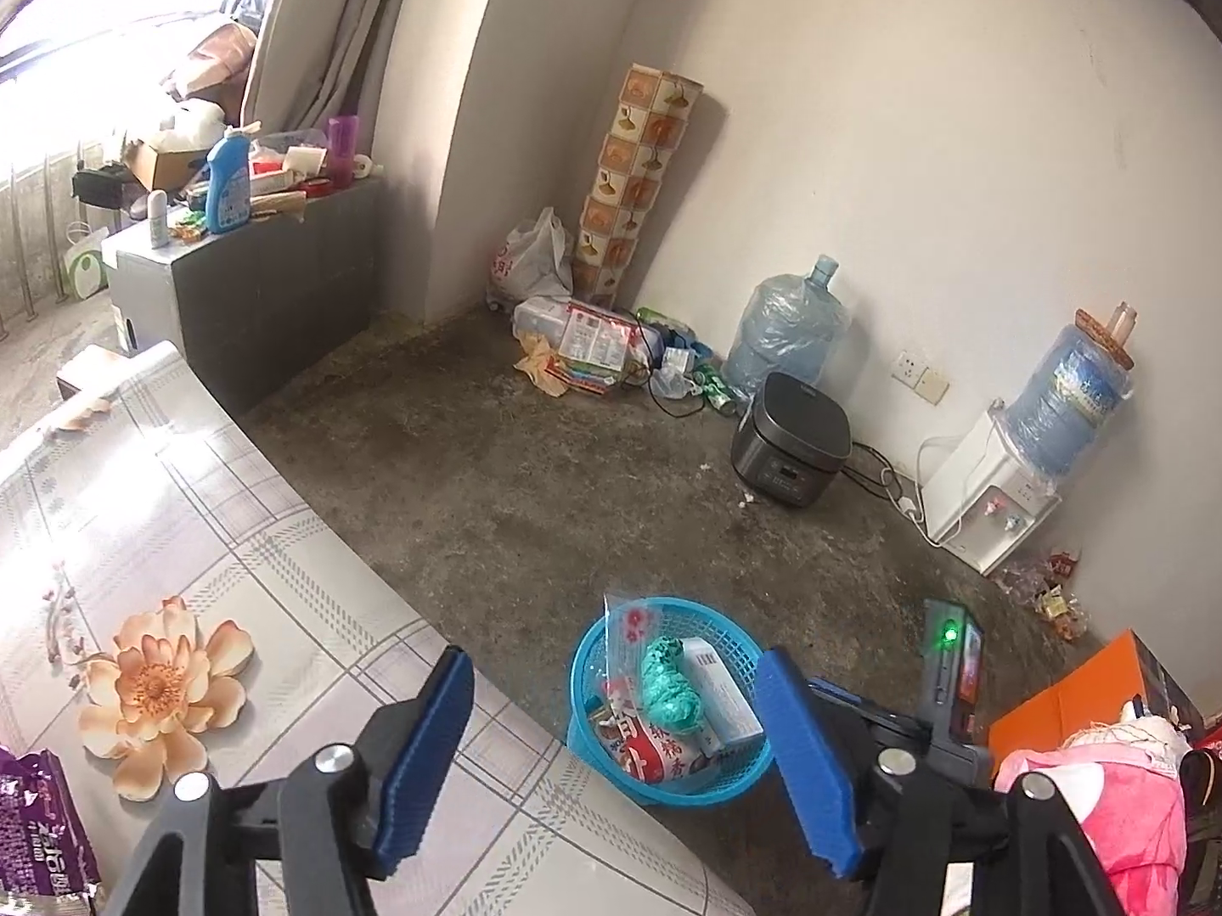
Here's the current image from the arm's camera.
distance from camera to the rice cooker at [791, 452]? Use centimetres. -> 103.7 centimetres
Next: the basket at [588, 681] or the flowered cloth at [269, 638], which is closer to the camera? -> the flowered cloth
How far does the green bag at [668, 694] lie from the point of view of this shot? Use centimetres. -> 51.0 centimetres
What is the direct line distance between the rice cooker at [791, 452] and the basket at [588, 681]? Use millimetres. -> 705 millimetres
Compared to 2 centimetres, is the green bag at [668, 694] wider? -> yes
